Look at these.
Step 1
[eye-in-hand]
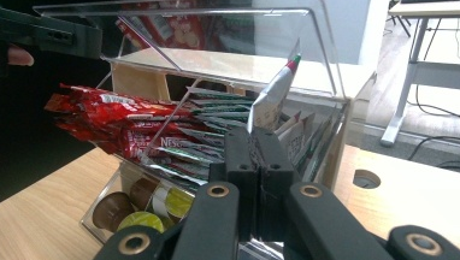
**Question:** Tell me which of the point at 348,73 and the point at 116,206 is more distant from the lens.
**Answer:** My answer is the point at 116,206.

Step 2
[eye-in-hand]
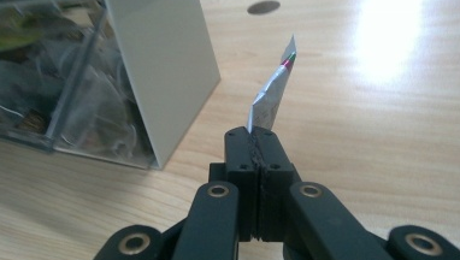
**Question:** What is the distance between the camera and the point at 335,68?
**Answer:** Roughly 258 mm from the viewpoint.

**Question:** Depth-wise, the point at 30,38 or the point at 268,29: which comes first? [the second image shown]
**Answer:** The point at 30,38.

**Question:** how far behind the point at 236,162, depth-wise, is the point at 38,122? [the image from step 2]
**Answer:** Just about 93 mm.

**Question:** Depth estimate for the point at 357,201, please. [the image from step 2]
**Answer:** Approximately 166 mm.

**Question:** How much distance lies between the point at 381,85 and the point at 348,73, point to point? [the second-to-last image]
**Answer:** They're about 2461 mm apart.

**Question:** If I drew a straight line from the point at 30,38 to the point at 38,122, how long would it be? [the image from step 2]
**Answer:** It comes to 99 mm.

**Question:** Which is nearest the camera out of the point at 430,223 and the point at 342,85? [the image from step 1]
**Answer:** Pretty sure it's the point at 342,85.

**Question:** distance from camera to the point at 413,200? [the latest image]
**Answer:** About 159 mm.

